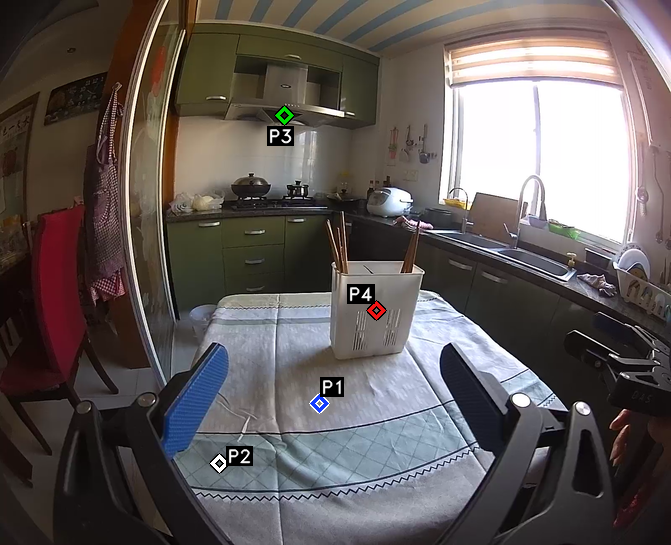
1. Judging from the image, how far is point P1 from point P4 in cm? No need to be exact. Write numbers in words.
Seventeen centimetres.
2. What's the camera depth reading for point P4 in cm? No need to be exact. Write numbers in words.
Forty centimetres.
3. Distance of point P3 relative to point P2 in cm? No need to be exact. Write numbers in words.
Two hundred twenty-four centimetres.
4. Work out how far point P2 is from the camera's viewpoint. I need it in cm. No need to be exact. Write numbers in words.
Twenty-one centimetres.
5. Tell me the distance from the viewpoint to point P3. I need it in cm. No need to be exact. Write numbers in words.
One hundred eighty-two centimetres.
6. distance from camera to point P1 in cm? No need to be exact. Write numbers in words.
Thirty-three centimetres.
